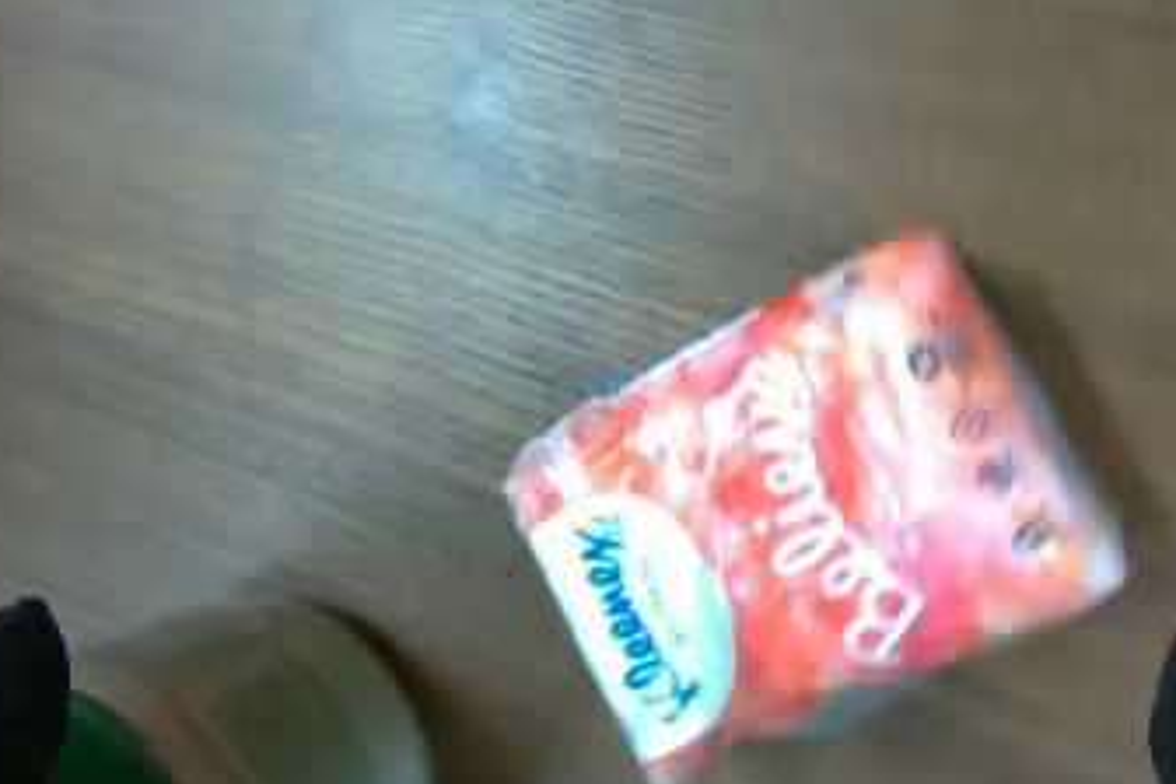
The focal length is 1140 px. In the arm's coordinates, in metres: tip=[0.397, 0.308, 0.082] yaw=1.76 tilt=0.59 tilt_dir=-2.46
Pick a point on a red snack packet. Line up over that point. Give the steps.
Red snack packet: at (817, 498)
Going straight down, the gripper lands at: (748, 548)
Gap right in the image ≈ 0.008 m
Gap up in the image ≈ 0.007 m
Image right, in the arm's axes = (cos(yaw), sin(yaw)) = (cos(1.76), sin(1.76)) = (-0.188, 0.982)
Image up, in the arm's axes = (-sin(yaw), cos(yaw)) = (-0.982, -0.188)
Move = gap right * image right + gap up * image up = 0.008 * (-0.188, 0.982) + 0.007 * (-0.982, -0.188) = (-0.008, 0.007) m
Target = tip + move = (0.397, 0.308) + (-0.008, 0.007) = (0.389, 0.315) m
Distance to move = sqrt((-0.008)^2 + 0.007^2) = 0.011 m
Lined up already (within 0.02 m)? 0.011 < 0.02, so yes
